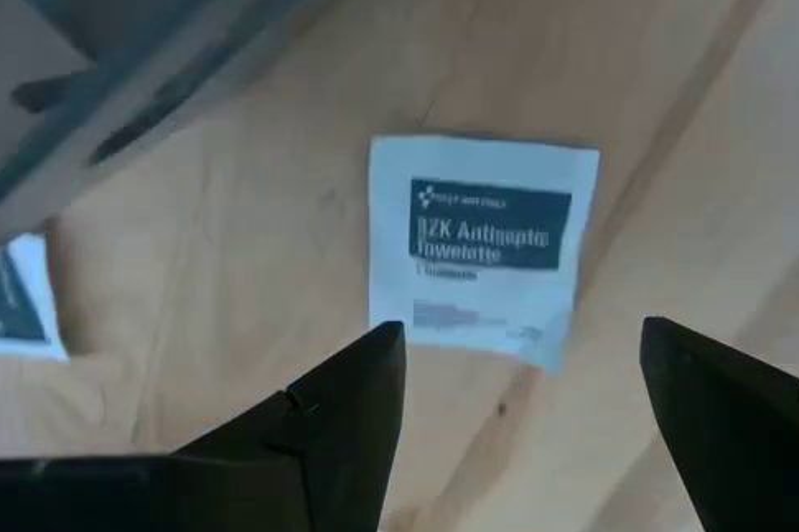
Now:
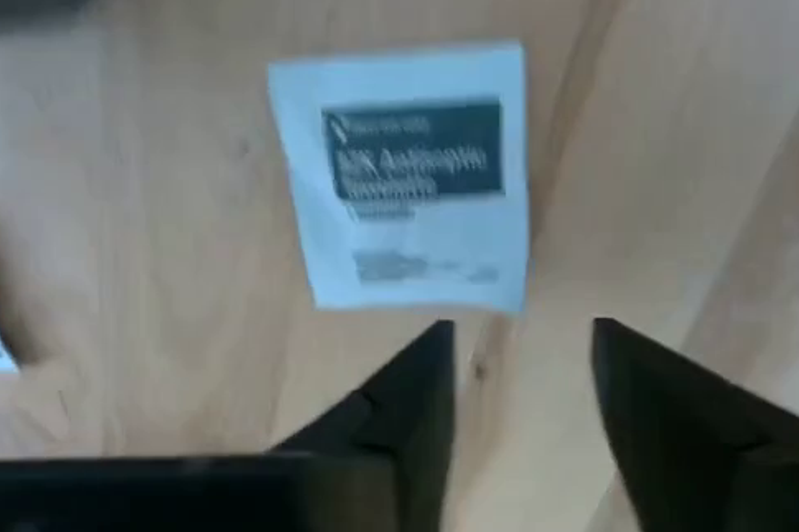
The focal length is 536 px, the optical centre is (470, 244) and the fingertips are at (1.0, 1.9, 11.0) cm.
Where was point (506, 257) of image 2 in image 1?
[549, 322]
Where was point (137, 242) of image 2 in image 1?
[210, 265]
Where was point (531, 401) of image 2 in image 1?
[544, 438]
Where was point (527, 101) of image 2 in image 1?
[593, 197]
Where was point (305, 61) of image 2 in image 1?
[408, 137]
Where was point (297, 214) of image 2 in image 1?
[370, 263]
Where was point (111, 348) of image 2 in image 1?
[163, 349]
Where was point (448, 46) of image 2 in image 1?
[536, 142]
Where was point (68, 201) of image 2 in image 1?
[151, 222]
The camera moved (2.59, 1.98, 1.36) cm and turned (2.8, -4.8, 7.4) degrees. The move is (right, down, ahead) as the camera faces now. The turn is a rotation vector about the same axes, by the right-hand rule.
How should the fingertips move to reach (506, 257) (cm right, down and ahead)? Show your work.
In image 1: (549, 322)
Lens distortion: small
Without the rotation = (549, 322) rotated by (-2.8, 4.8, -7.4) degrees = (608, 336)
Parallax in x = 608 - 506 = 102 px
Pixels from centre = 608 - 470 = 138 px
Depth = (focal length * move right - pixels from centre * move ahead) / parallax = (536 * 2.59 - 138 * 1.36) / 102 = (1388.24 - 187.68) / 102 = 1200.56 / 102 = 11.8 cm
Right of the camera = (x - centre x) * depth / focal length = (506 - 470) * 11.8 / 536 = 0.8 cm
Down from the camera = (y - centre y) * depth / focal length = (257 - 244) * 11.8 / 536 = 0.3 cm
Offset = (right, down, depth) - fingertips = (0.8, 0.3, 11.8) - (1.0, 1.9, 11.0) = (-0.2, -1.6, 0.8) cm
If I closed now, would that point be between the fingertips? maybe
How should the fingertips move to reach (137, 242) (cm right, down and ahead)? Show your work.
In image 1: (210, 265)
Lens distortion: small
Without the rotation = (210, 265) rotated by (-2.8, 4.8, -7.4) degrees = (269, 320)
Parallax in x = 269 - 137 = 132 px
Pixels from centre = 269 - 470 = -201 px
Depth = (focal length * move right - pixels from centre * move ahead) / parallax = (536 * 2.59 - (-201) * 1.36) / 132 = (1388.24 - (-273.36)) / 132 = 1661.6 / 132 = 12.6 cm
Right of the camera = (x - centre x) * depth / focal length = (137 - 470) * 12.6 / 536 = -7.8 cm
Down from the camera = (y - centre y) * depth / focal length = (242 - 244) * 12.6 / 536 = 0.0 cm
Offset = (right, down, depth) - fingertips = (-7.8, 0.0, 12.6) - (1.0, 1.9, 11.0) = (-8.8, -1.9, 1.6) cm
If I closed now, would that point be between the fingertips? no
